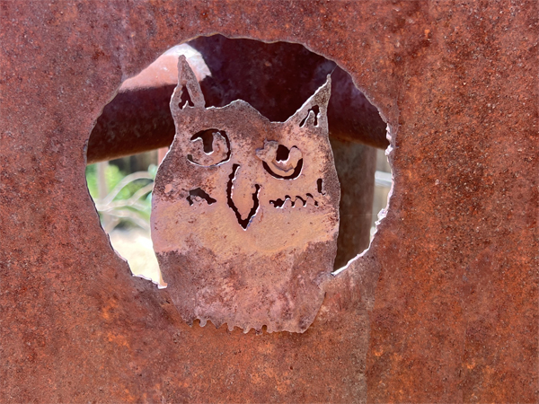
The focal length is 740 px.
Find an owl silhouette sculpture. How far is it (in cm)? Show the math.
Location: (245, 213)
Endpoints: (237, 102), (259, 331)
Size in the image = √((259 − 237)² + (331 − 102)²) = 230 px
Real size ≈ 15.2 cm
Depth = focal length × real size / size in the image = 740 × 15.2 / 230 = 48.9 cm
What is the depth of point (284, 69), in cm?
63.9
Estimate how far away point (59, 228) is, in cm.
48.9
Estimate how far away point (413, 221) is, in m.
0.495
